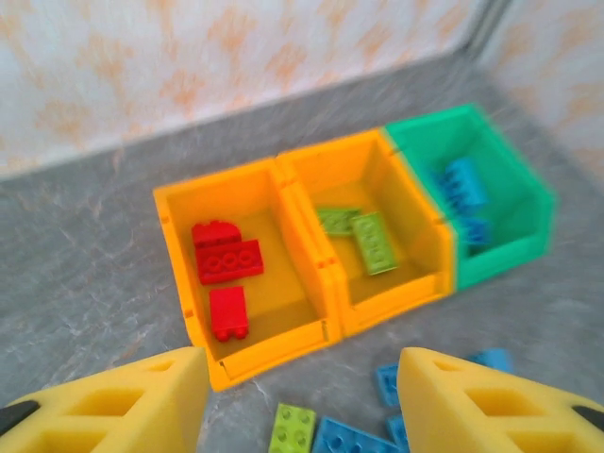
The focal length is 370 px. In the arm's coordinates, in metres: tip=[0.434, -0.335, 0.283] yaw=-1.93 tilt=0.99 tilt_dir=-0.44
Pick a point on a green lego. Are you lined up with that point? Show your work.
Green lego: at (294, 422)
Where the gripper would land if lowered straight down: (269, 422)
Gap right in the picture: about 0.021 m
Gap up in the picture: about -0.001 m
Picture right, in the arm's axes = (cos(yaw), sin(yaw)) = (cos(-1.93), sin(-1.93)) = (-0.352, -0.936)
Picture up, in the arm's axes = (-sin(yaw), cos(yaw)) = (0.936, -0.352)
Move = gap right * picture right + gap up * picture up = 0.021 * (-0.352, -0.936) + (-0.001) * (0.936, -0.352) = (-0.008, -0.019) m
Target = tip + move = (0.434, -0.335) + (-0.008, -0.019) = (0.426, -0.354) m
Distance to move = sqrt((-0.008)^2 + (-0.019)^2) = 0.021 m
Lined up (within 0.02 m)? 0.021 >= 0.02, so no
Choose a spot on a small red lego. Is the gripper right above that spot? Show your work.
Small red lego: at (227, 301)
Where the gripper would land if lowered straight down: (269, 422)
Gap right in the picture: about -0.043 m
Gap up in the picture: about 0.096 m
Picture right, in the arm's axes = (cos(yaw), sin(yaw)) = (cos(-1.93), sin(-1.93)) = (-0.352, -0.936)
Picture up, in the arm's axes = (-sin(yaw), cos(yaw)) = (0.936, -0.352)
Move = gap right * picture right + gap up * picture up = -0.043 * (-0.352, -0.936) + 0.096 * (0.936, -0.352) = (0.105, 0.006) m
Target = tip + move = (0.434, -0.335) + (0.105, 0.006) = (0.539, -0.329) m
Distance to move = sqrt(0.105^2 + 0.006^2) = 0.105 m
Lined up (within 0.02 m)? 0.105 >= 0.02, so no
